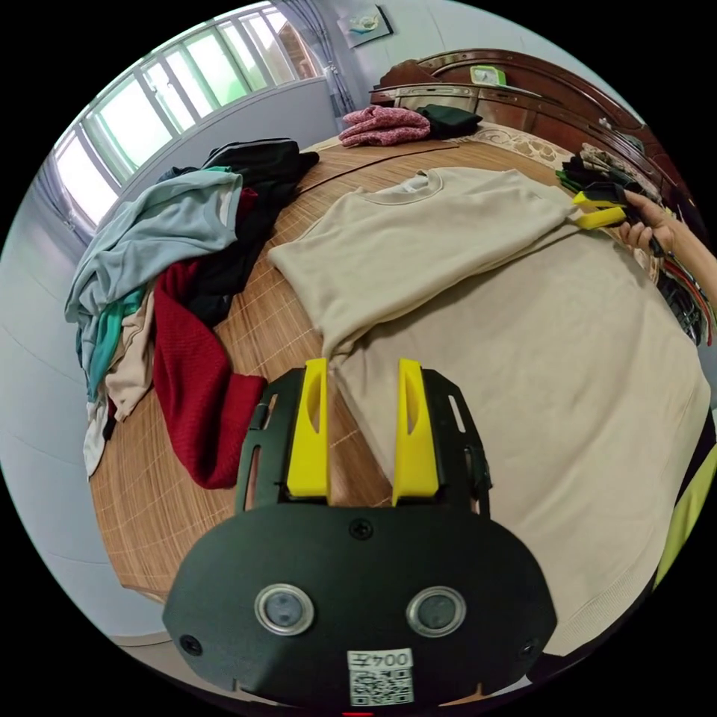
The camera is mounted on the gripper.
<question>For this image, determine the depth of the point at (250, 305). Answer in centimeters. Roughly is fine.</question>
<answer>38 cm.</answer>
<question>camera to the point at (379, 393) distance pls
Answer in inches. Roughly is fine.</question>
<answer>9 in.</answer>
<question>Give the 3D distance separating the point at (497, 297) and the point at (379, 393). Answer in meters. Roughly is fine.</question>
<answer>0.21 m.</answer>
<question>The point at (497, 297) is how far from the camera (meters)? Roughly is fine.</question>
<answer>0.25 m.</answer>
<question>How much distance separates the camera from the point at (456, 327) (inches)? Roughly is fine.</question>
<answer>10 in.</answer>
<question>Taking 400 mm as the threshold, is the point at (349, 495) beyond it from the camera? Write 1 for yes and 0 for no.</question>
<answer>0</answer>
